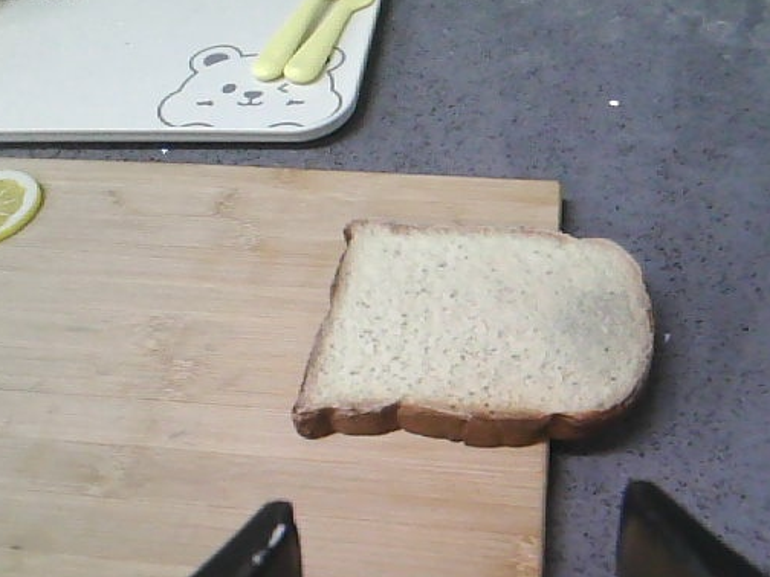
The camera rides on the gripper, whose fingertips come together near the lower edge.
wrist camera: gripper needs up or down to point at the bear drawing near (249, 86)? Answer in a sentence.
Shift up.
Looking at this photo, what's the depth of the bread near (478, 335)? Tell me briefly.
310 millimeters from the camera.
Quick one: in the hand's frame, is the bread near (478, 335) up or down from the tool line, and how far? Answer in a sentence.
The up/down move of the end effector in its own frame that lines it up with the bread near (478, 335) is 35 millimeters down.
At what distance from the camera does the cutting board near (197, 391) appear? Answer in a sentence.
It's 320 millimeters away.
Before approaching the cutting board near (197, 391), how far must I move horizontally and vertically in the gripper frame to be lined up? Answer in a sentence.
It's 112 millimeters to the left and 61 millimeters down.
